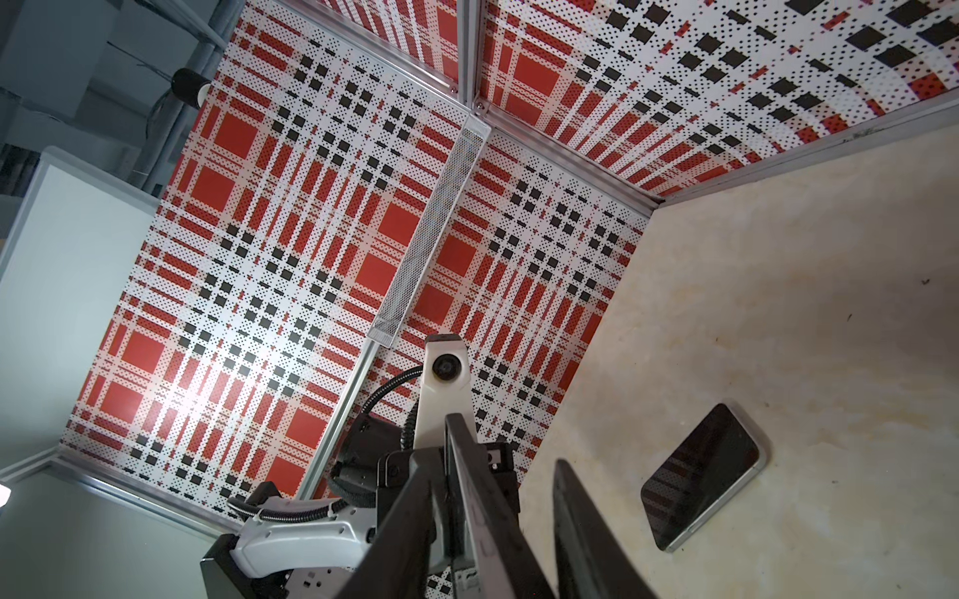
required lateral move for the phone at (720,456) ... Right.
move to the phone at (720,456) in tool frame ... 23.0 cm right, then 19.0 cm down, then 15.8 cm forward.
